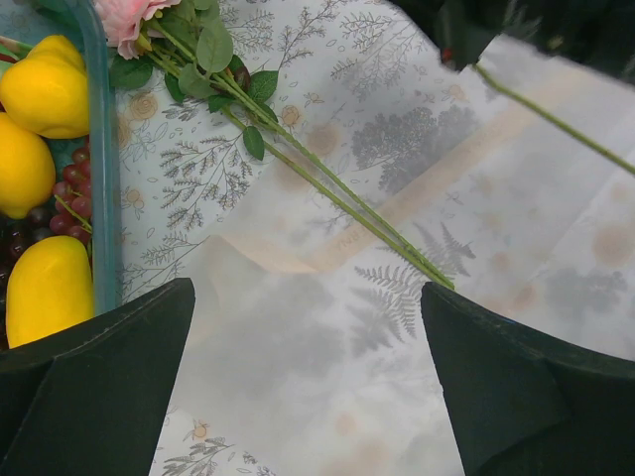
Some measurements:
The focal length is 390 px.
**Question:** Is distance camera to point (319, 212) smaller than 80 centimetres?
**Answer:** yes

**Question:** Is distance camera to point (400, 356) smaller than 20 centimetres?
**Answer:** no

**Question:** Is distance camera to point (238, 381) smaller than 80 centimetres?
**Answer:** yes

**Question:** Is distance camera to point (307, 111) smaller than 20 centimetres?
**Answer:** no

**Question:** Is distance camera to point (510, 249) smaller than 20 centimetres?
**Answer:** no

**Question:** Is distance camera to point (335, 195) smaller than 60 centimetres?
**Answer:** yes

